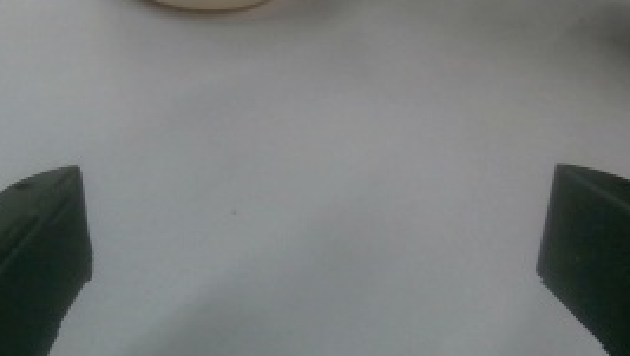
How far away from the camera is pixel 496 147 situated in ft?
0.661

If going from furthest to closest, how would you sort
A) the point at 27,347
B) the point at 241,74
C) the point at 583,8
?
the point at 583,8 > the point at 241,74 > the point at 27,347

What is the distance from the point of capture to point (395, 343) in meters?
0.146

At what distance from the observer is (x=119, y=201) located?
0.153 meters

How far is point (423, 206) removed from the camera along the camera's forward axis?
177 millimetres

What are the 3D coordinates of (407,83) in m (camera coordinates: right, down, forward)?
(0.037, -0.039, 0.214)

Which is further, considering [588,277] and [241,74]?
[241,74]

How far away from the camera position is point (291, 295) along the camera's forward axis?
14.8cm

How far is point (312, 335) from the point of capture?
142 mm

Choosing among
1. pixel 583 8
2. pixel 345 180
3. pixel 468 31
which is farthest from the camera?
pixel 583 8

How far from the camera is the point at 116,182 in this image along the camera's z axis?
15.7 cm

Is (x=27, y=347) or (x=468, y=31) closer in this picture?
(x=27, y=347)

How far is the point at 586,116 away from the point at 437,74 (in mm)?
64

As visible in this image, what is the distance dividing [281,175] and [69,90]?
0.082 metres

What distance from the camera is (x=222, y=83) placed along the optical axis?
193mm

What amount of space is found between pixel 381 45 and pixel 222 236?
0.119 m

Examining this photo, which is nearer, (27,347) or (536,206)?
(27,347)

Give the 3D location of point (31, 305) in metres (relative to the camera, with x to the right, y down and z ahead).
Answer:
(-0.042, 0.019, 0.073)

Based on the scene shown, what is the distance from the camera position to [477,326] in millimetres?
155

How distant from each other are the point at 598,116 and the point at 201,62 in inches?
6.56

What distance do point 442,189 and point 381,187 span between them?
0.022 meters

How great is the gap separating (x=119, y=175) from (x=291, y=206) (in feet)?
0.184

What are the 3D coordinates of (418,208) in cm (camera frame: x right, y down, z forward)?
(3.4, 1.0, 17.6)
